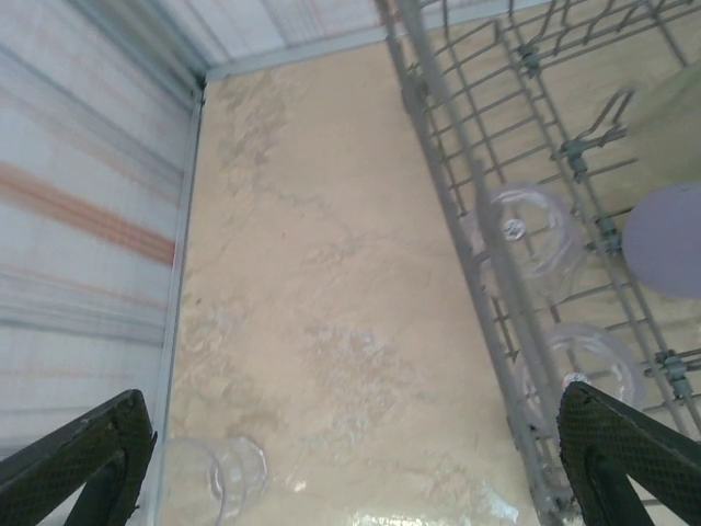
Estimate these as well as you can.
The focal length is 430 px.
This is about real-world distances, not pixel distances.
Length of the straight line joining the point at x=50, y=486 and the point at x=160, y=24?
~592 mm
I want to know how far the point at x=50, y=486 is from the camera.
~67 mm
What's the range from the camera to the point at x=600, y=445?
~80 mm
